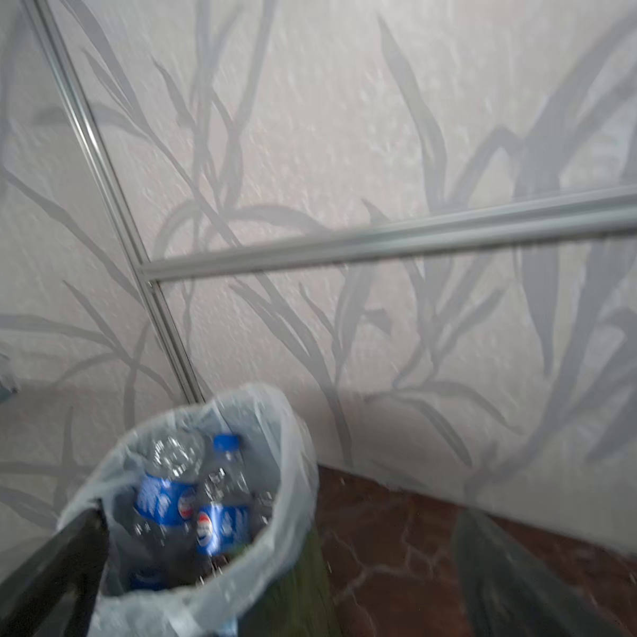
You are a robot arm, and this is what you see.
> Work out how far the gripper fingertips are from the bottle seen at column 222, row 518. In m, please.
0.319 metres.
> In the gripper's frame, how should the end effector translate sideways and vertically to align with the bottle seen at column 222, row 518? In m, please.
Left by 0.051 metres and down by 0.253 metres.
